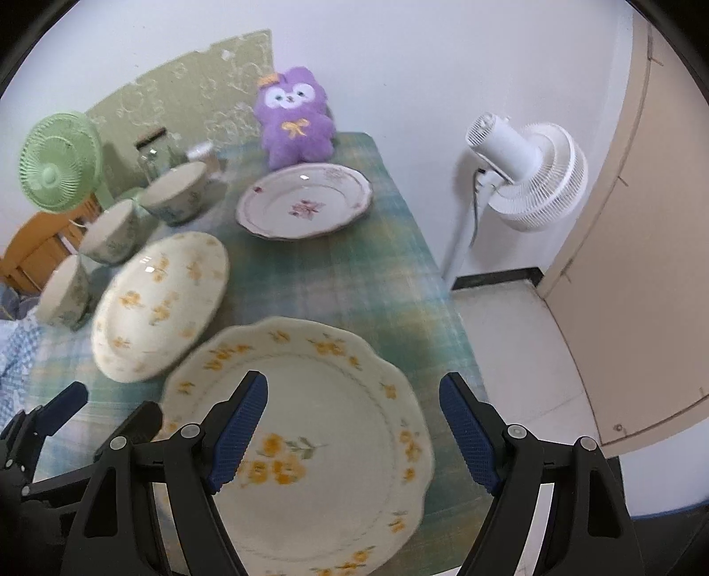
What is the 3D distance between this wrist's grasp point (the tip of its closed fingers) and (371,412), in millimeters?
75

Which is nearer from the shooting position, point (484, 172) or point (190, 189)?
point (190, 189)

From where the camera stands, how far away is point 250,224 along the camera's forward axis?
299 millimetres

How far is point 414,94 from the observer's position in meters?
0.467

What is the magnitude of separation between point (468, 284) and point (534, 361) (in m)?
0.450

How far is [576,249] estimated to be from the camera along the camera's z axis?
0.817m

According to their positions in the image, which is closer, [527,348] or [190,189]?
[190,189]

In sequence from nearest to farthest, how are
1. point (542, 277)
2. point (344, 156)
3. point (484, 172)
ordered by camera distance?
point (344, 156) < point (484, 172) < point (542, 277)

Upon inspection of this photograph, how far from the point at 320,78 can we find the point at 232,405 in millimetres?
602

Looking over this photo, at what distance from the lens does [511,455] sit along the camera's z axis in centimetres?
6.3

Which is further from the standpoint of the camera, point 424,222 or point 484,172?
point 424,222

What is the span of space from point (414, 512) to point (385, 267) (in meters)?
0.232

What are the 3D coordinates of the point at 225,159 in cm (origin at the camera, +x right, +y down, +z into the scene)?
(-27.8, -31.6, 49.2)

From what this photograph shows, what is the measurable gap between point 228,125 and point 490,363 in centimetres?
113.7

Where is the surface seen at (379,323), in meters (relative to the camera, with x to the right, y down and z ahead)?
(0.025, 0.018, 0.250)

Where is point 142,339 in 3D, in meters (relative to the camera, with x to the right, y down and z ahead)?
(-0.238, 0.041, 0.241)

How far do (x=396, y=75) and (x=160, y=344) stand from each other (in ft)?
2.097

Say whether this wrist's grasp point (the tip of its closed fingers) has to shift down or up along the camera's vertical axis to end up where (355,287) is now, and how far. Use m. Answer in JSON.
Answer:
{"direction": "up", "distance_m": 0.052}

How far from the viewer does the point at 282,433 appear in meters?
0.191

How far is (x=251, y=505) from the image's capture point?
0.156 meters

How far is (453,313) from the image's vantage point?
252 millimetres

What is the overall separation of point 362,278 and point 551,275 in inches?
45.52

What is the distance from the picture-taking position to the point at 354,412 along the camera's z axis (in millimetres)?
193

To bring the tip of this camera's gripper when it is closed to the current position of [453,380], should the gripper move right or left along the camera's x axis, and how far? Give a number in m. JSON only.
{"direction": "right", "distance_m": 0.040}

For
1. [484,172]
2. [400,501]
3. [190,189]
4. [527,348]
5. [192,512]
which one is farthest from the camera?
[527,348]

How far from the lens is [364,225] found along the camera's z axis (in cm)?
32.9

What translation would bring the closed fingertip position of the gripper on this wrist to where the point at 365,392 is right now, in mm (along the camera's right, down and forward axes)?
(8, 30, 67)
